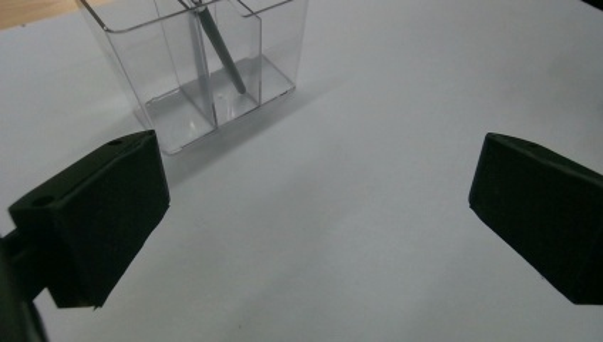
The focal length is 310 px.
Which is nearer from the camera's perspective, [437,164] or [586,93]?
[437,164]

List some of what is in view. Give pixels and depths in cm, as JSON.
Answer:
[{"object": "box", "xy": [198, 79], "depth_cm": 18.8}, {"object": "stick", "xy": [221, 54], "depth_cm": 18.7}]

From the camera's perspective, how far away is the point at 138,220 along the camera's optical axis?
0.250 ft

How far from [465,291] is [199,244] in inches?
6.73

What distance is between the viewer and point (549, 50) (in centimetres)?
35.2

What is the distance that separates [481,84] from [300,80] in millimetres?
182

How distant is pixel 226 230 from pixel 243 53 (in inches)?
4.52

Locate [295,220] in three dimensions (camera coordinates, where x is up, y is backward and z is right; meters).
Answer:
(-0.034, -0.208, -0.003)

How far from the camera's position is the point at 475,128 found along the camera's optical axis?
0.891ft

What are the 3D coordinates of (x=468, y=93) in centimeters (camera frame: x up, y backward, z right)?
(7.4, -29.6, 16.3)

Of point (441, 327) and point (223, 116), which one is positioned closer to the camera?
point (441, 327)

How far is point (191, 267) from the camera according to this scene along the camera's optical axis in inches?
7.27

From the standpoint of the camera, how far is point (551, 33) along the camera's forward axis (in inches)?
14.65

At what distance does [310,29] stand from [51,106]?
0.796 ft

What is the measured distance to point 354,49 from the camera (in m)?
0.31

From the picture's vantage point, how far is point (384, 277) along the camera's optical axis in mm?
194

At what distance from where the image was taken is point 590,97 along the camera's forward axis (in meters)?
0.31

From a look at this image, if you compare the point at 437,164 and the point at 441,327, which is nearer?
the point at 441,327
